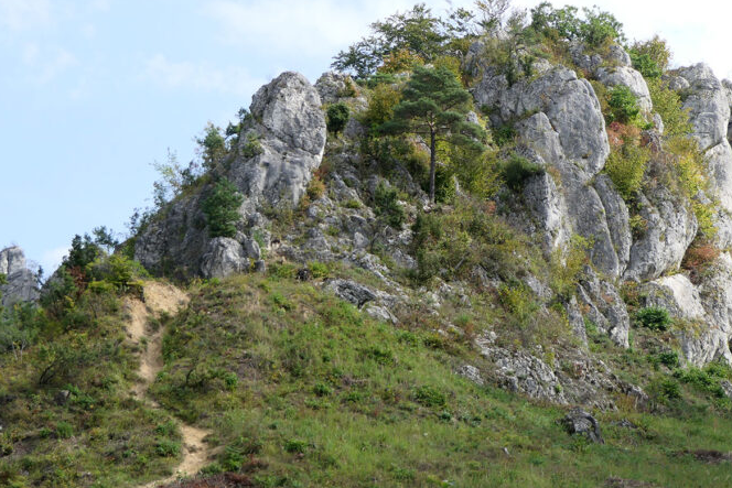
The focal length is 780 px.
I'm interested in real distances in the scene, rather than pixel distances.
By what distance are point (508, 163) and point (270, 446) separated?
25.0 m

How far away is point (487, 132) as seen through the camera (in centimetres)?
4572

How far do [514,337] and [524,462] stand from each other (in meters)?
11.0

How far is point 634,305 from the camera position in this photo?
43235 millimetres

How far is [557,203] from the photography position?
142ft

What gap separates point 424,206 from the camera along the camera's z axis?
39755mm

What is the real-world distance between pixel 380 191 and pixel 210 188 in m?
8.38

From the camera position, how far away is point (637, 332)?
134ft

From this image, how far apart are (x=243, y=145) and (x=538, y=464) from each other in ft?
74.6

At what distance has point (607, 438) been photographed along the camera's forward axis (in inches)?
1079

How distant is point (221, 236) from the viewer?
35.0 metres

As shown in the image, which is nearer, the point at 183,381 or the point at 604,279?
the point at 183,381

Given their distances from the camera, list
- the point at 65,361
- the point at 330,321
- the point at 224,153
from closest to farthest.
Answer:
the point at 65,361 < the point at 330,321 < the point at 224,153

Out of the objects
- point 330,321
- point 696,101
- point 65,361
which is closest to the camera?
point 65,361

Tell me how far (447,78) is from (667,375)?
59.5ft

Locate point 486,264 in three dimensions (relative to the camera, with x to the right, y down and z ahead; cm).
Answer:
(583, 102, 3782)

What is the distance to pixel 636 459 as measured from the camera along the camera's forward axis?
82.0 ft

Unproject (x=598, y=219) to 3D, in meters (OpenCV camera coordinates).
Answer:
(13.10, -1.36, 44.30)

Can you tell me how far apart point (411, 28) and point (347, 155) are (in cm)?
2271

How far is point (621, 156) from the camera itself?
4796 centimetres

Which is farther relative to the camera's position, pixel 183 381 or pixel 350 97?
pixel 350 97

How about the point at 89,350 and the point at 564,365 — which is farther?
the point at 564,365

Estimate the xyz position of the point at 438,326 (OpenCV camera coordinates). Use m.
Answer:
(3.08, 3.53, 33.28)
